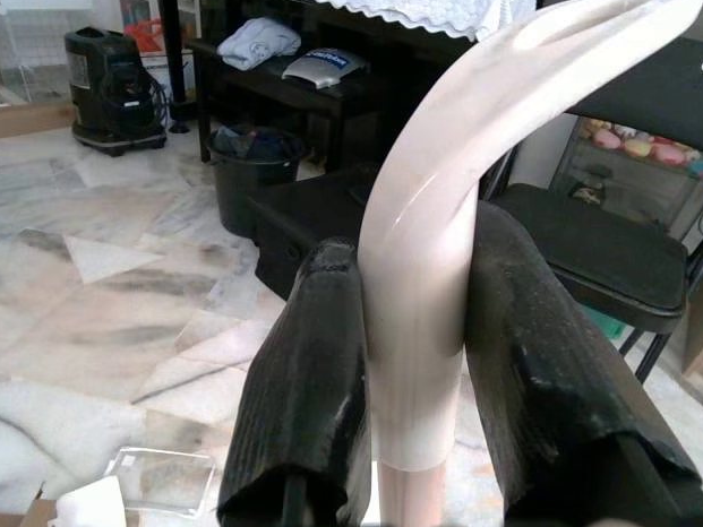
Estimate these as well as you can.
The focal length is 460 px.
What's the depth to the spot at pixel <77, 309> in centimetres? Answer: 107.0
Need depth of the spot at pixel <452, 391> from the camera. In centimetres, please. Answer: 9.7
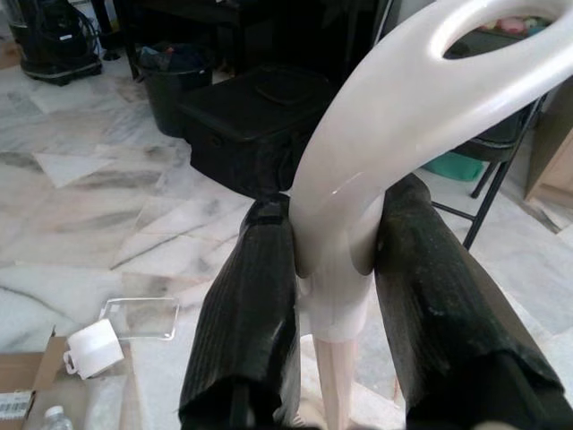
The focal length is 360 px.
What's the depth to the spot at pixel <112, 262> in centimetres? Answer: 94.8
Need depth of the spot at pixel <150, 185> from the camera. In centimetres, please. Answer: 117.4
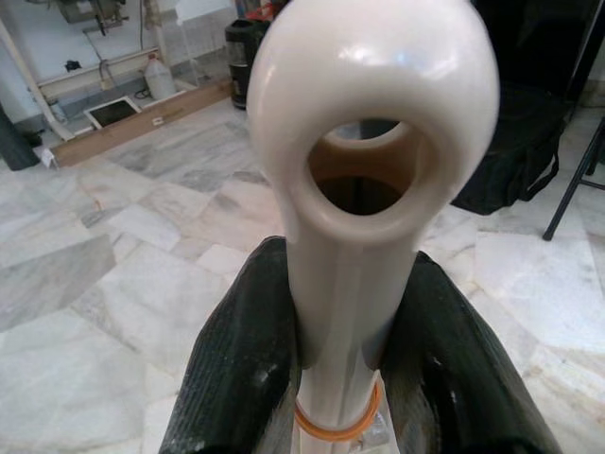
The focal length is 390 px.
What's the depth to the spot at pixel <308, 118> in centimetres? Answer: 6.1
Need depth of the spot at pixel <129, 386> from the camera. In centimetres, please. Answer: 89.9
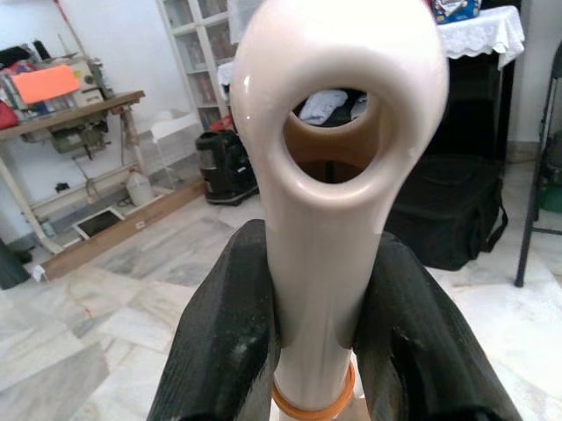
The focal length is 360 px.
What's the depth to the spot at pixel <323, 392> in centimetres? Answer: 9.2
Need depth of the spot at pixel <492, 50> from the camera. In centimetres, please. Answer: 121.5
